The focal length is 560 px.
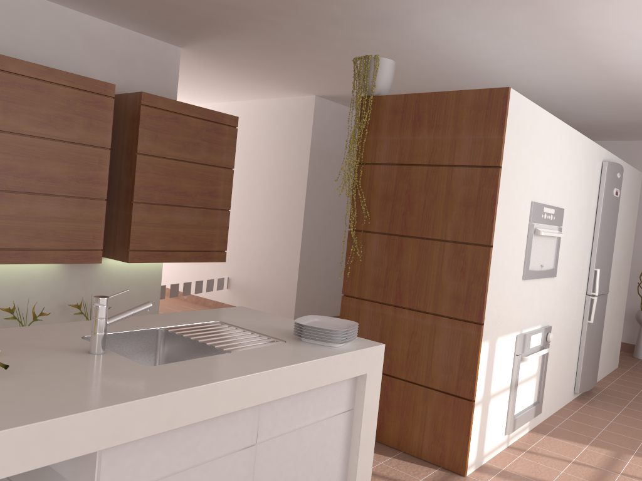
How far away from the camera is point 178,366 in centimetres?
162

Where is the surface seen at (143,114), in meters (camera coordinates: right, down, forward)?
(-1.24, -0.88, 3.87)

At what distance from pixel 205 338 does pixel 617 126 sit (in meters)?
5.47

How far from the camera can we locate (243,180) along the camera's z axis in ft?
21.2

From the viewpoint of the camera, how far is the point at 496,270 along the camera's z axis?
2891 millimetres

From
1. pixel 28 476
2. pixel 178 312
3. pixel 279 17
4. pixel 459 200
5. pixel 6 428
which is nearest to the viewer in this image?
pixel 6 428

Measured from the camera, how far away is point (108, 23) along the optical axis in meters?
4.00

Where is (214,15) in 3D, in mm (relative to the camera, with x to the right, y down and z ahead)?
(-693, -1469, 3624)

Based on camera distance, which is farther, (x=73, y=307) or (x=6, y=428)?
(x=73, y=307)

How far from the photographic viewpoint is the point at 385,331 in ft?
10.5

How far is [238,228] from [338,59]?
2.71 m

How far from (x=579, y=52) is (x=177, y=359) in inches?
127

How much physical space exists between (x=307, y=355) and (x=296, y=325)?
24cm

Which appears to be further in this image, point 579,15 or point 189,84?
point 189,84

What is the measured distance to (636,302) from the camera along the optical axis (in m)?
6.54

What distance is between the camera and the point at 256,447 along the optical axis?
5.65 feet

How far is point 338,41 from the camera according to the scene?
3.91 metres

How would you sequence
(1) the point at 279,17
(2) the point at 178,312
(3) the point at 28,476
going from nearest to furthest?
1. (3) the point at 28,476
2. (2) the point at 178,312
3. (1) the point at 279,17

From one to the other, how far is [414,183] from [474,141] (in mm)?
402

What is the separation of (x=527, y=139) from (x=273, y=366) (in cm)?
206

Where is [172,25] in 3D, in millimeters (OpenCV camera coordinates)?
(-1045, -1518, 3920)

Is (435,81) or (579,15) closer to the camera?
(579,15)

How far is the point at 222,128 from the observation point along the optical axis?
14.5 feet
